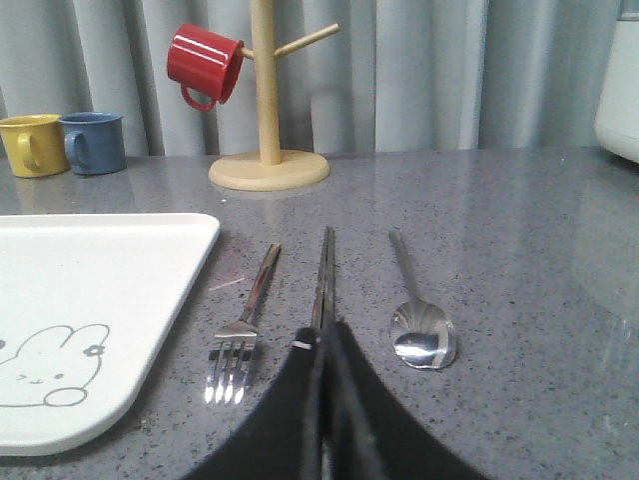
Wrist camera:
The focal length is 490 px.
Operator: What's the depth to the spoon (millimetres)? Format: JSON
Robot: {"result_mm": 282}
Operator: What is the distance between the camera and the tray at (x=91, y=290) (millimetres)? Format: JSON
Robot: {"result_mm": 347}
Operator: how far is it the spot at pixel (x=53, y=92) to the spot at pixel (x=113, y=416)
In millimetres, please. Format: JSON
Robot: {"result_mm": 613}
